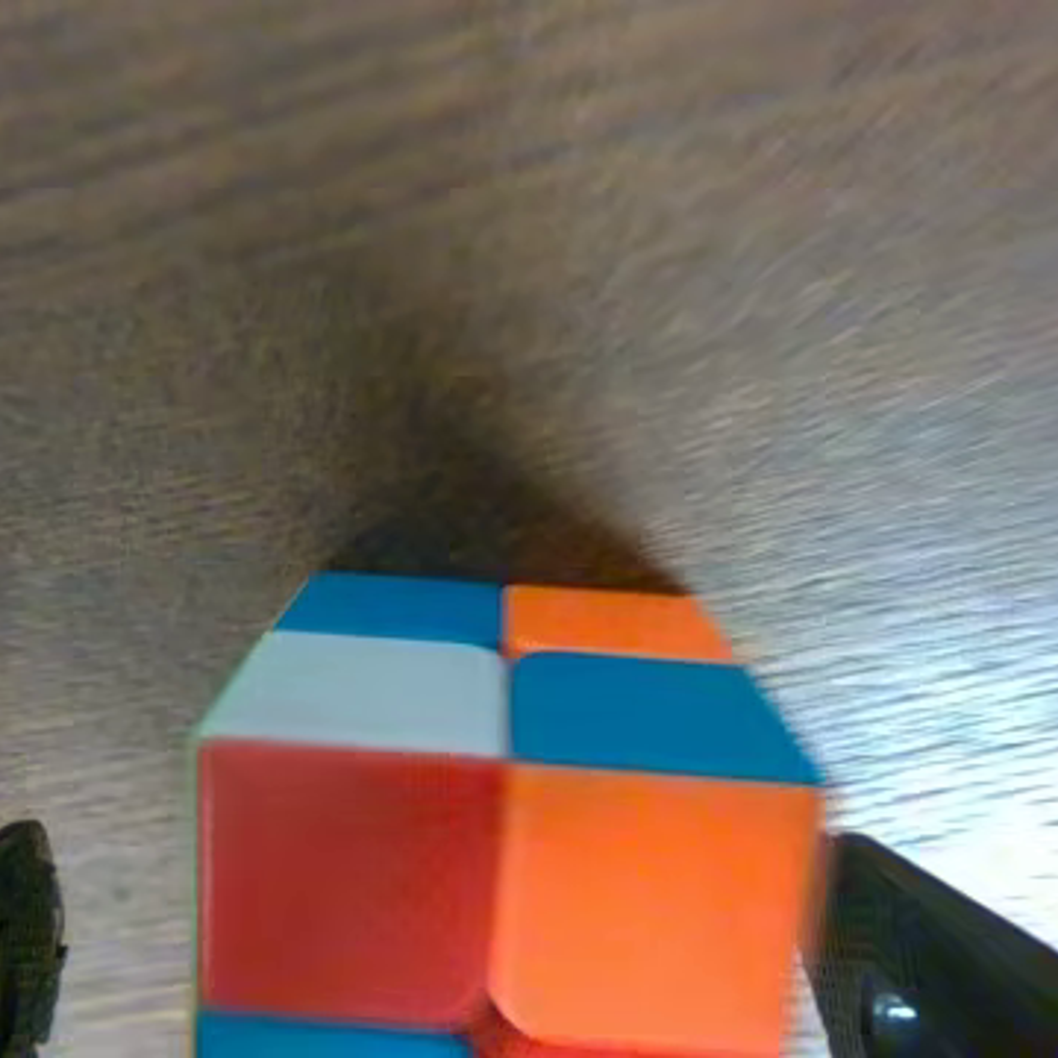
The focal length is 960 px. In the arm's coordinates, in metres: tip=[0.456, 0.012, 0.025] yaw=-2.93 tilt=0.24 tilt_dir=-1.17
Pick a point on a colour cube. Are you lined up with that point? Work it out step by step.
Colour cube: at (512, 783)
Spot straight below the gripper: (439, 875)
Offset right in the image: about 0.006 m
Offset up in the image: about 0.018 m
Image right, in the arm's axes = (cos(yaw), sin(yaw)) = (cos(-2.93), sin(-2.93)) = (-0.978, -0.210)
Image up, in the arm's axes = (-sin(yaw), cos(yaw)) = (0.210, -0.978)
Move = offset right * image right + offset up * image up = 0.006 * (-0.978, -0.210) + 0.018 * (0.210, -0.978) = (-0.002, -0.019) m
Goal = tip + move = (0.456, 0.012) + (-0.002, -0.019) = (0.454, -0.007) m
Distance to move = sqrt((-0.002)^2 + (-0.019)^2) = 0.019 m
Lined up (within 0.02 m)? 0.019 < 0.02, so yes
